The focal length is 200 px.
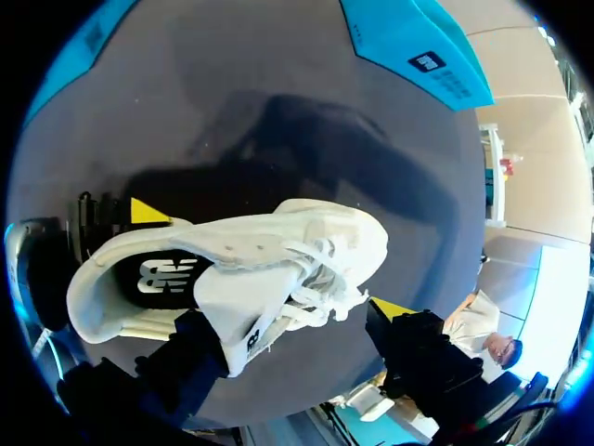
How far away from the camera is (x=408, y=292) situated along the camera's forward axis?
0.331 m

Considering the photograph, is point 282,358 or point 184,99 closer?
point 184,99

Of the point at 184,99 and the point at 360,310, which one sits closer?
the point at 184,99

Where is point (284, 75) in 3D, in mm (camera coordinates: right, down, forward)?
(-30, -179, 177)

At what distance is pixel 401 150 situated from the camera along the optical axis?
27.0cm

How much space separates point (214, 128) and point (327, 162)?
0.130 m

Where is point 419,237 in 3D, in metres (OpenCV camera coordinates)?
(0.198, 0.016, 0.318)

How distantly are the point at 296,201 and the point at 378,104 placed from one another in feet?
0.656

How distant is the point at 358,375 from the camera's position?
0.317m

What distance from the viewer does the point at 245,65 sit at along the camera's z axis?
15.5 centimetres

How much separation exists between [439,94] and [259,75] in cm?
39.3

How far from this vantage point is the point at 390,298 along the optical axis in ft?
1.009

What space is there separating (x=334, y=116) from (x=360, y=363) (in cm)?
42.2

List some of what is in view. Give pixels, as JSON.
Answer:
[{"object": "raised white tongue", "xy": [237, 308]}, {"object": "sneaker", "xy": [279, 242]}]

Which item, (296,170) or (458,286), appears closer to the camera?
(296,170)

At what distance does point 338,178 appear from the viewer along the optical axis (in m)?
0.227

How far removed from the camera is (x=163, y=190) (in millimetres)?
147

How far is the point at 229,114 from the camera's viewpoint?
16.3 cm
